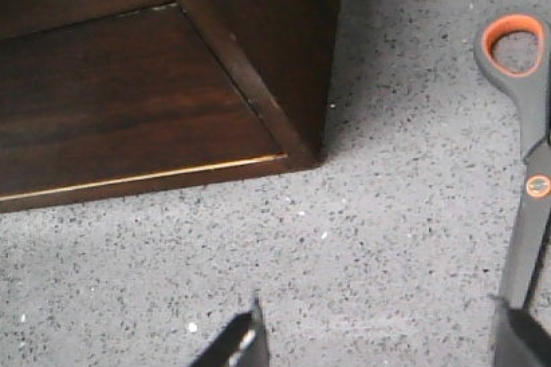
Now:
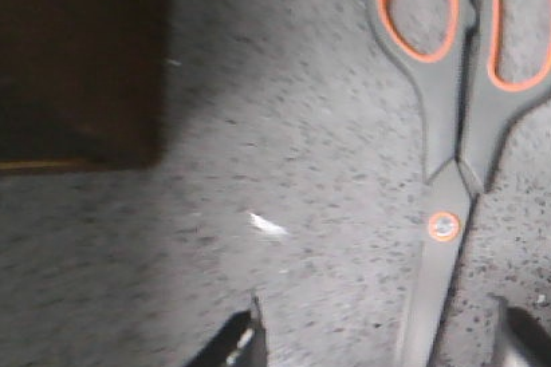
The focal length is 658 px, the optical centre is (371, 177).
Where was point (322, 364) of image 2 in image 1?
[439, 302]
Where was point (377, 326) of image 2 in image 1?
[486, 270]
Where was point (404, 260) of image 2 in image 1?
[508, 221]
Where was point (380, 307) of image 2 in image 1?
[487, 256]
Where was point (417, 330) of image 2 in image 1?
[519, 265]
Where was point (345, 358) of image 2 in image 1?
[458, 296]
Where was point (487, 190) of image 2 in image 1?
out of view
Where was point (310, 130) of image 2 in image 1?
[431, 138]
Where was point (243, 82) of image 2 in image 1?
[381, 112]
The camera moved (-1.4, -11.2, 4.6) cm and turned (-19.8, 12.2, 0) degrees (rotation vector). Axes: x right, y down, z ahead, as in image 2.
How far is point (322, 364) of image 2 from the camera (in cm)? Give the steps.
Match in image 1: (439, 302)
Lens distortion: small
Corrected for the turn = (439, 302) rotated by (19.8, -12.2, 0) degrees = (297, 71)
Shift in y = 71 − 364 = -293 px
Pixels from centre = 71 − 177 = -106 px
Depth = (focal length × move down − pixels from centre × move ahead) ÷ shift = (658 × (-11.2) − (-106) × 4.6) ÷ (-293) = (-7369.6 − (-487.6)) ÷ (-293) = -6882 ÷ (-293) = 23.5 cm
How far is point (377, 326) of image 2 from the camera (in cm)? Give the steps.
Match in image 1: (486, 270)
Lens distortion: small
Corrected for the turn = (486, 270) rotated by (19.8, -12.2, 0) degrees = (344, 39)
Shift in y = 39 − 326 = -287 px
Pixels from centre = 39 − 177 = -138 px
Depth = (focal length × move down − pixels from centre × move ahead) ÷ shift = (658 × (-11.2) − (-138) × 4.6) ÷ (-287) = (-7369.6 − (-634.8)) ÷ (-287) = -6734.8 ÷ (-287) = 23.5 cm
